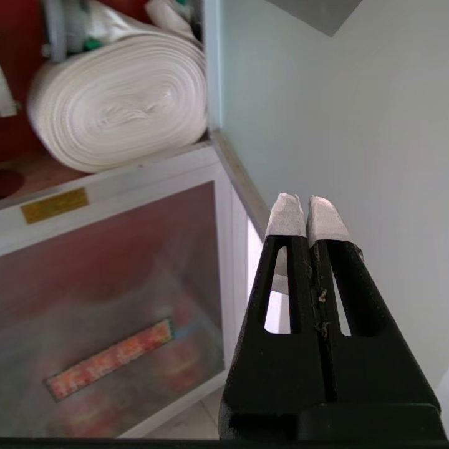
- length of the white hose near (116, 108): 27.1 cm
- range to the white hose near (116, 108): 62.8 cm
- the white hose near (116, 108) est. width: 17.5 cm
